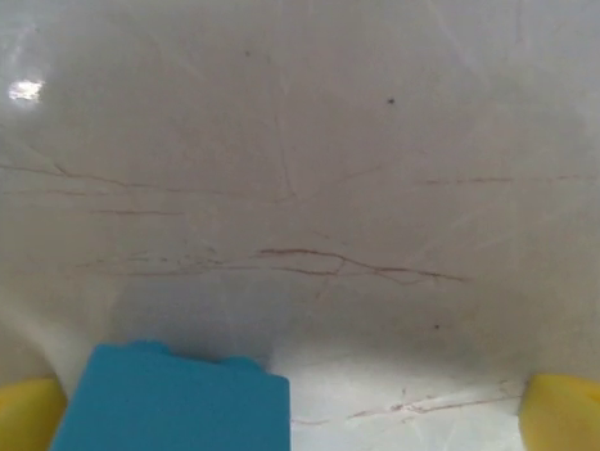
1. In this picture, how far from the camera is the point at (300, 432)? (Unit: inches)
Approximately 3.8 in.
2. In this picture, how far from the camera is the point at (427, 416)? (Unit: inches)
Approximately 3.7 in.
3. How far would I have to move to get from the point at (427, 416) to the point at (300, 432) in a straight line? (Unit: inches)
Approximately 0.9 in.
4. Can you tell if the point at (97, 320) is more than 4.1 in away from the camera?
No.
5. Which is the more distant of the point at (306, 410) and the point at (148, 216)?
The point at (306, 410).
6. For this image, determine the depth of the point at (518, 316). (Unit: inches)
Approximately 3.2 in.
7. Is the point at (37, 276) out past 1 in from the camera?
Yes.
